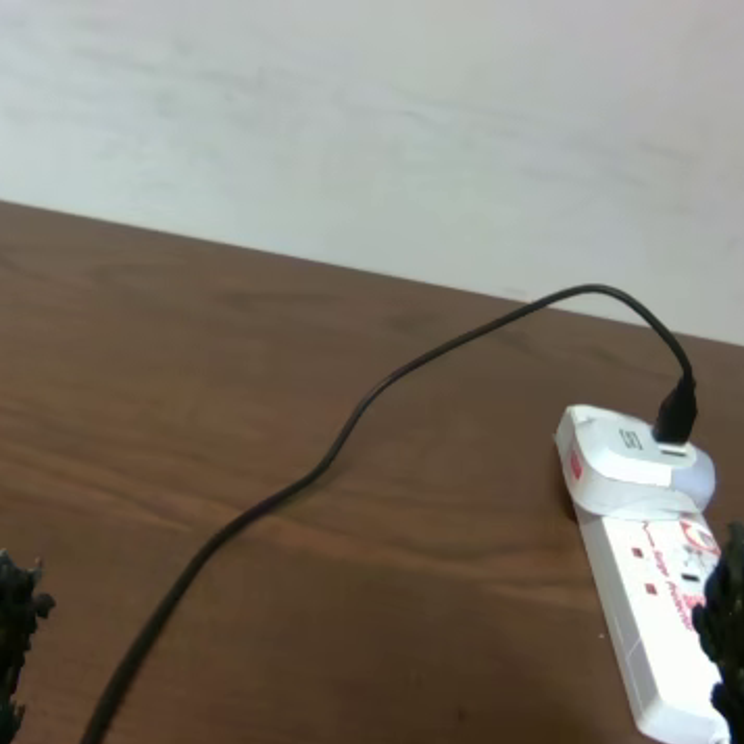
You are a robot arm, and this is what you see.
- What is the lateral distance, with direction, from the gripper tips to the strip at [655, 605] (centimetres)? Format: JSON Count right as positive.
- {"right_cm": 13.0}
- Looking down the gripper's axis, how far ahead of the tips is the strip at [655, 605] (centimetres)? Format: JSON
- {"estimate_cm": 15.1}
